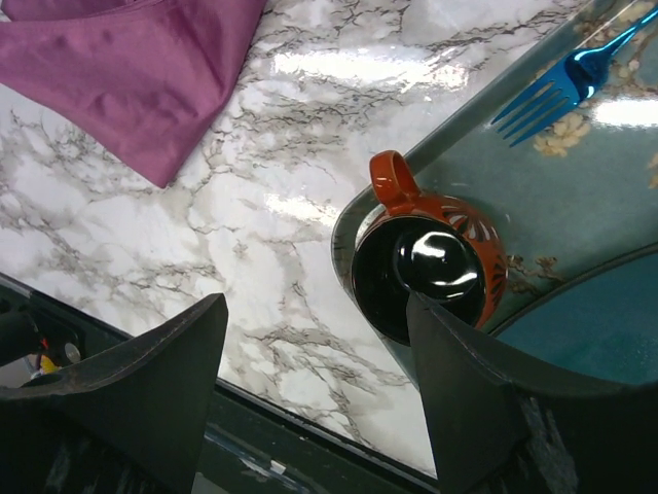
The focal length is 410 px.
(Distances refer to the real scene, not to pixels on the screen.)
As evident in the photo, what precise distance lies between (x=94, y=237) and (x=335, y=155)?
0.995ft

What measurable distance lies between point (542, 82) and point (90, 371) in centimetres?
22.9

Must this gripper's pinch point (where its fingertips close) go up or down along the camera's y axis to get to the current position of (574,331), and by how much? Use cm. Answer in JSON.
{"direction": "down", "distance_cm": 2.5}

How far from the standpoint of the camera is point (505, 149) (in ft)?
0.737

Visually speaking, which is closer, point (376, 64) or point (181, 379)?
point (181, 379)

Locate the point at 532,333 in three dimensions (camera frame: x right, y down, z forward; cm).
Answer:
(11.2, 4.8, 22.5)

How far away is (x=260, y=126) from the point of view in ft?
0.981

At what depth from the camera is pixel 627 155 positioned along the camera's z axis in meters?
0.200

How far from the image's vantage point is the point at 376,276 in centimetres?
23.4

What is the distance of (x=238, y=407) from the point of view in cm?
39.9

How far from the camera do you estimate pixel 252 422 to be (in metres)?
0.396

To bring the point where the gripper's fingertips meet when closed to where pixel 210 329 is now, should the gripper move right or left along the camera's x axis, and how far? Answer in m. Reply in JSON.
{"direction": "left", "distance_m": 0.033}

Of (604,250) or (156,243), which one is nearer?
(604,250)

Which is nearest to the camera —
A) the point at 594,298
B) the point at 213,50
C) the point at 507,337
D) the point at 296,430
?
the point at 594,298

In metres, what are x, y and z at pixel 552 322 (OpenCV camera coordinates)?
(0.120, 0.040, 0.218)

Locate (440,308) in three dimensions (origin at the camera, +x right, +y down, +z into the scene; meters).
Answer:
(0.033, 0.018, 0.123)

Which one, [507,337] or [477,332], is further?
[507,337]

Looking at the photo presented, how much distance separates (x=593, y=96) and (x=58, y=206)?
1.644ft

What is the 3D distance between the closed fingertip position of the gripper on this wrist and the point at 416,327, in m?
0.038

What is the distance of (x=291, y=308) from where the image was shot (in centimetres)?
33.3

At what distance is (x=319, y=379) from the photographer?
0.340 m

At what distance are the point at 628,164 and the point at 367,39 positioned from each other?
16.1cm

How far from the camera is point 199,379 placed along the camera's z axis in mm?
117

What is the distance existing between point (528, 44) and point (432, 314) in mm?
175

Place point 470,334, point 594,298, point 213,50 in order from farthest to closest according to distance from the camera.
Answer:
point 213,50, point 594,298, point 470,334

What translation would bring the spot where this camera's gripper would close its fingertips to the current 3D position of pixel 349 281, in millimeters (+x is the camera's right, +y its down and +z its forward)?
(18, 3, 133)

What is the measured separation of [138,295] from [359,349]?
0.826ft
